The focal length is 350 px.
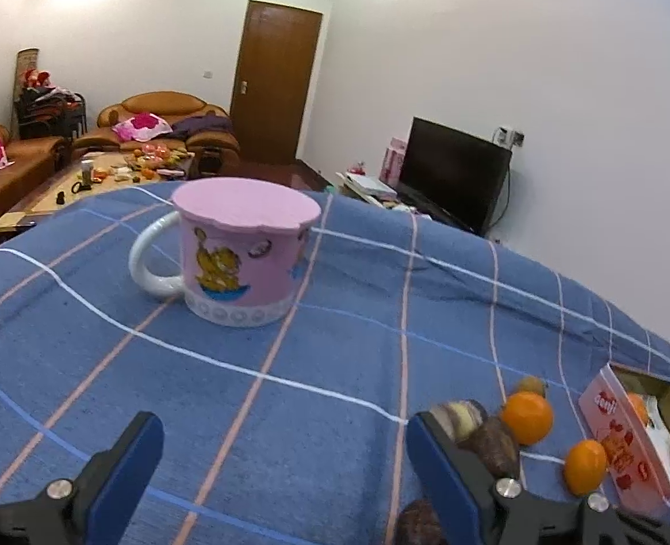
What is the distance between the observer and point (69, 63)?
2.568 meters

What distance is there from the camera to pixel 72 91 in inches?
107.33

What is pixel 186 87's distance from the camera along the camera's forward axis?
333.5cm

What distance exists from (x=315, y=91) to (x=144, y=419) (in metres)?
4.432

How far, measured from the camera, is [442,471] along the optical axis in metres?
0.084

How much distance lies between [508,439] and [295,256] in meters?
0.169

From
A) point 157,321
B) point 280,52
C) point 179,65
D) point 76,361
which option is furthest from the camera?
point 280,52

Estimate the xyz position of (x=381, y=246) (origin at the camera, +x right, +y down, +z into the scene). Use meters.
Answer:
(0.044, -0.025, 0.333)

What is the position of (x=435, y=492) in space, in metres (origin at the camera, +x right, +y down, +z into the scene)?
(0.031, 0.062, 0.085)

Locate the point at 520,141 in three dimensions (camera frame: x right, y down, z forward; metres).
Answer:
(0.911, -0.657, 1.465)

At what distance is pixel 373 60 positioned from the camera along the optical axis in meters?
2.707

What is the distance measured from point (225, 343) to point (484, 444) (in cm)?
16.5

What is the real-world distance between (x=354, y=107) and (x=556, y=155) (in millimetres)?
2152

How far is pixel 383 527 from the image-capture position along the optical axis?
0.130 m

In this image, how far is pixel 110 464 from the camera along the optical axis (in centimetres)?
6.5

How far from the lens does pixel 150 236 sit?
20.8 centimetres

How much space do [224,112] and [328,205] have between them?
11.776 feet

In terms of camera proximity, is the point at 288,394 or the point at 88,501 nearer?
the point at 88,501

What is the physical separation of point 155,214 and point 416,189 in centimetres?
184.9

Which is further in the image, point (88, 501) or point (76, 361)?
point (76, 361)

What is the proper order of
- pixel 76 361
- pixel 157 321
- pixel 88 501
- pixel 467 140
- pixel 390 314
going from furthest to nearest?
pixel 467 140, pixel 390 314, pixel 157 321, pixel 76 361, pixel 88 501

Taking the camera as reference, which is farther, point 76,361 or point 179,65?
point 179,65

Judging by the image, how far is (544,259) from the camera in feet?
4.452
